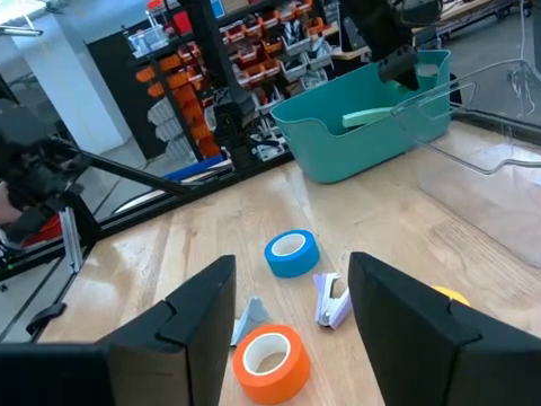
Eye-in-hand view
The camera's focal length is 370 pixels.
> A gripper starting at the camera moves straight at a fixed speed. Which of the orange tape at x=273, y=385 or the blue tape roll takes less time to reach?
the orange tape
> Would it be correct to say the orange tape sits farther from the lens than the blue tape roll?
no
